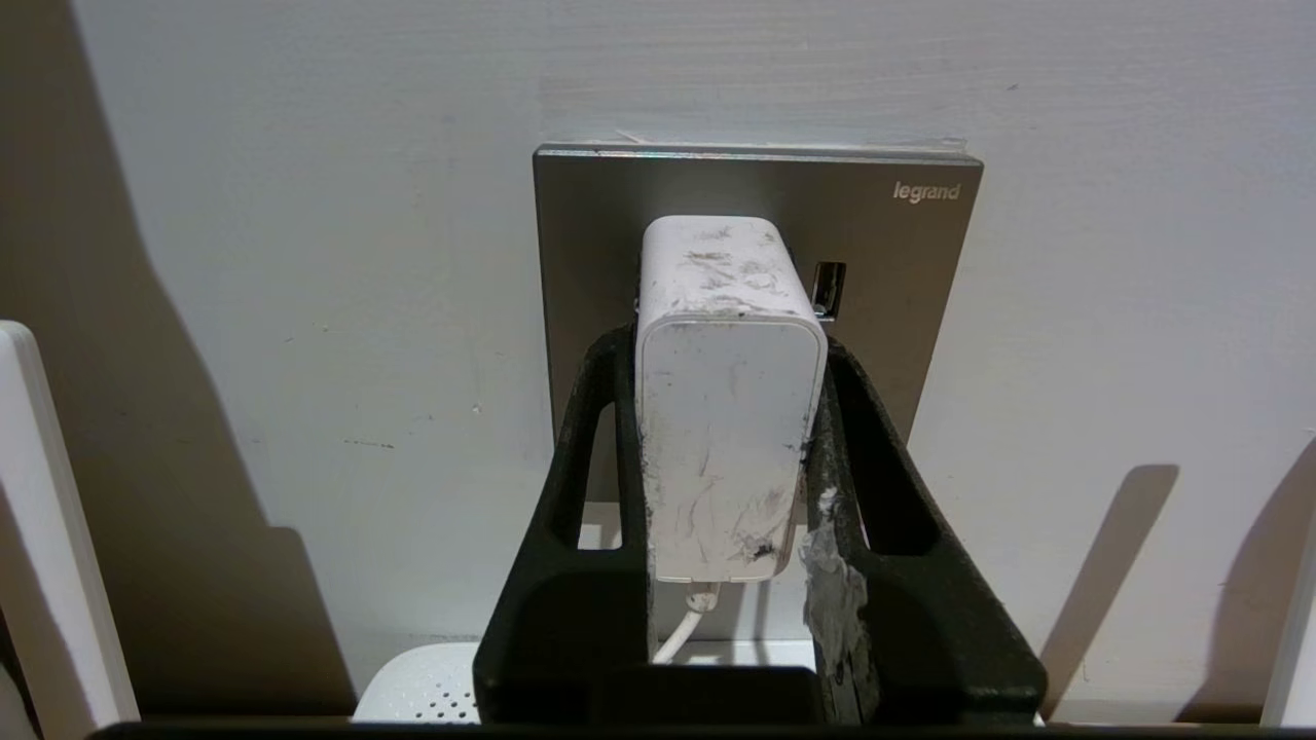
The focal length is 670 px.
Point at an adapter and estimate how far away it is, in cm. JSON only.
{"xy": [731, 411], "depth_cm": 11.1}
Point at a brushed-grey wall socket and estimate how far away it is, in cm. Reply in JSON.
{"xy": [596, 235], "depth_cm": 14.2}
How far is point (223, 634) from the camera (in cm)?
21.7
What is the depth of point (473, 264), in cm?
15.6
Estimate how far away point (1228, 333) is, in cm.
16.5
